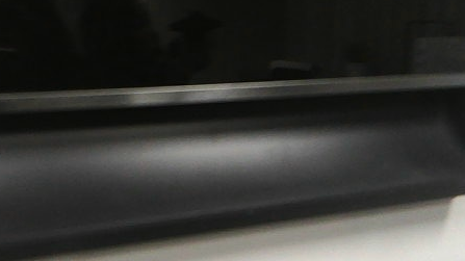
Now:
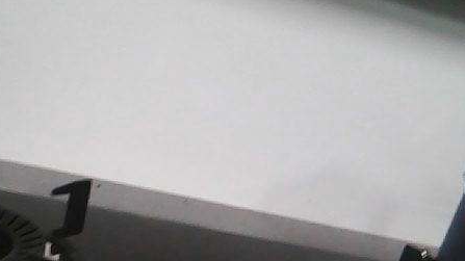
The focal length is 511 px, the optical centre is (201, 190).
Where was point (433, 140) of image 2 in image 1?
out of view
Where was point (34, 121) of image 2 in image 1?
out of view
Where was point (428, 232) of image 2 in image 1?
out of view
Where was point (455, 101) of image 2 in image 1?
out of view
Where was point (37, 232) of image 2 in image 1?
out of view
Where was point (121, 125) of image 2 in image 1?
out of view
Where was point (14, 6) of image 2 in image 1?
out of view
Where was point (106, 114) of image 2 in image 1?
out of view
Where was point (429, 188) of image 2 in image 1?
out of view
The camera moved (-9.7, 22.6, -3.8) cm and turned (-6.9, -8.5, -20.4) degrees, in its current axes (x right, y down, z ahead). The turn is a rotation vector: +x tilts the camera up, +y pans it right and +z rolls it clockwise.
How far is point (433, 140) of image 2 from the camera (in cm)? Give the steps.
Same point in image 1: out of view, so can't triangulate
Depth by eye ≈ 63.6 cm
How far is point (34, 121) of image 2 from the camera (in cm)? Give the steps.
Same point in image 1: out of view, so can't triangulate
Depth by eye ≈ 57.9 cm
